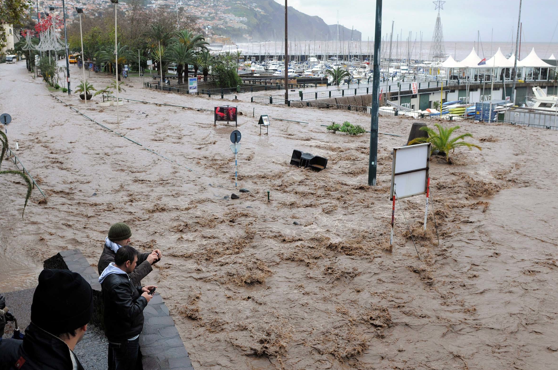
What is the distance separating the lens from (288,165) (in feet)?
56.0

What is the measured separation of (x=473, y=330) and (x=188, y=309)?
13.4ft

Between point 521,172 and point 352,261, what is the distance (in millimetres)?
9305

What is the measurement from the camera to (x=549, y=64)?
195ft

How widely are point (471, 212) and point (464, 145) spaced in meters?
6.50

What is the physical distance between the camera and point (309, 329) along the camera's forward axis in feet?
22.4

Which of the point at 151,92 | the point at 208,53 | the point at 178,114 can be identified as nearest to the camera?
the point at 178,114

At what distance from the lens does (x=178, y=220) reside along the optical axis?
11.6 m

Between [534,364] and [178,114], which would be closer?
[534,364]

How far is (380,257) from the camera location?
9381 millimetres

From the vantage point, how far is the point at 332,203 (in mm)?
12830

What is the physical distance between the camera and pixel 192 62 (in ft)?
156

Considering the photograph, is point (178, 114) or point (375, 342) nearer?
point (375, 342)

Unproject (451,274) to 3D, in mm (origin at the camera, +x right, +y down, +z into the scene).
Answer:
(3034, 1571, 8593)

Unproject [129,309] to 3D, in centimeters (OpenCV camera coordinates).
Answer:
(-137, 115, 444)

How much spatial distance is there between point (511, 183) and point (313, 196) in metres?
5.92

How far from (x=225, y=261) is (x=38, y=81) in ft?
167

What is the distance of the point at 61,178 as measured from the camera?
50.5ft

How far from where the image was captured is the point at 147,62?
62.3 metres

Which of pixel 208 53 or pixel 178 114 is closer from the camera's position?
pixel 178 114

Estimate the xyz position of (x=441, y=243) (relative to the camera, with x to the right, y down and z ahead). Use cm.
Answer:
(335, 121, 1001)

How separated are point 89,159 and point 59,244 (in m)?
8.46

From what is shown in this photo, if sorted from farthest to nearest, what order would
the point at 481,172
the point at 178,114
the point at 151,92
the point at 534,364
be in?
the point at 151,92 → the point at 178,114 → the point at 481,172 → the point at 534,364
